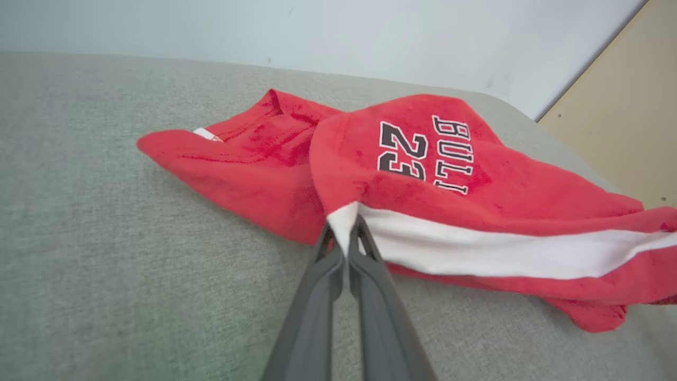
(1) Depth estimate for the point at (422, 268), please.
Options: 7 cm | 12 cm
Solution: 12 cm
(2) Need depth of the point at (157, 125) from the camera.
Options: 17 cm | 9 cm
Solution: 17 cm
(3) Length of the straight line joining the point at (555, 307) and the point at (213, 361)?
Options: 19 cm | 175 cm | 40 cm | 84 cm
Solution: 19 cm
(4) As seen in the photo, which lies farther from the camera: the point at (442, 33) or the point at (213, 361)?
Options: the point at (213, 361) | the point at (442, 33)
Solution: the point at (442, 33)
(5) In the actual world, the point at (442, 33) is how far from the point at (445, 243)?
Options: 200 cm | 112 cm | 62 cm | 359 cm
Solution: 62 cm
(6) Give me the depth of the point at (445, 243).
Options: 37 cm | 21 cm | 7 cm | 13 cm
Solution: 13 cm
